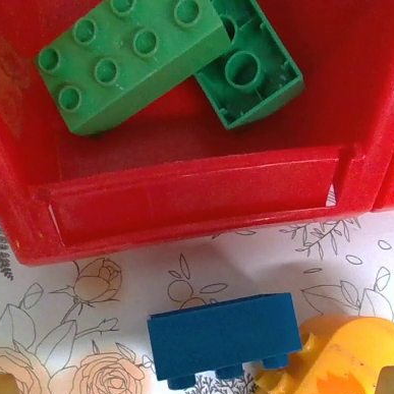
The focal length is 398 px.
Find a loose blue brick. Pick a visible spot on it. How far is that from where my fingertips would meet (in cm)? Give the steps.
Where the fingertips would meet: at (197, 390), depth ≈ 9.4 cm
Loose blue brick: at (224, 338), depth ≈ 12.5 cm
Ahead = object depth − fingertip depth = 12.5 − 9.4 = 3.1 cm
Right of the fingertips ≈ 0.9 cm
Down from the fingertips ≈ -0.5 cm
Distance = √(ahead² + right² + down²) = √(3.1² + 0.9² + (-0.5)²) = 3.3 cm
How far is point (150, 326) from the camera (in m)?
0.12
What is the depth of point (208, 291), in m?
0.16
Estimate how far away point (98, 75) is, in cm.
13.3
